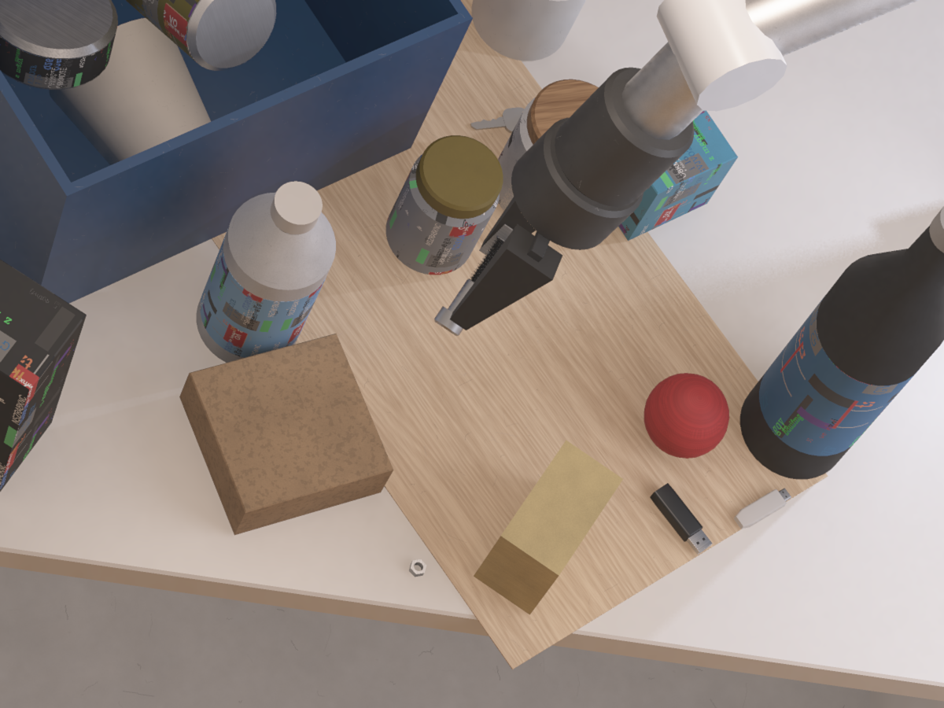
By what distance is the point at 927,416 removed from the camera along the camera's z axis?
216.0 cm

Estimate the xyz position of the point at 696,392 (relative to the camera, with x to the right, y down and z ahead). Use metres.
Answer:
(0.147, 0.026, 2.054)

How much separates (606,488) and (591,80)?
354 mm

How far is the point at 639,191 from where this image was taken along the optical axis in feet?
5.961

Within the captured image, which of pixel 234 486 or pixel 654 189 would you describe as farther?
pixel 654 189

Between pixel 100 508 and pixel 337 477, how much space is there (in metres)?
0.151

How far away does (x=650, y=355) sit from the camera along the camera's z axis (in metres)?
2.124

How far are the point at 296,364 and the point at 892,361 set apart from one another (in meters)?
0.379

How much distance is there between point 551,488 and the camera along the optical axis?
1983 millimetres

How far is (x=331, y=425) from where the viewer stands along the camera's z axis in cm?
199.7

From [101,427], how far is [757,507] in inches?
17.26

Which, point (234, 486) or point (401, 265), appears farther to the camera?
point (401, 265)

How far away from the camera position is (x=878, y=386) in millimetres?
1982

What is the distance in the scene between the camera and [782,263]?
2185 mm

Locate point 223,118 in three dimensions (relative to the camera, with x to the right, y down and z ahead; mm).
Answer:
(-152, -145, 1922)

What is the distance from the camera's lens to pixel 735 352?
214.2 centimetres
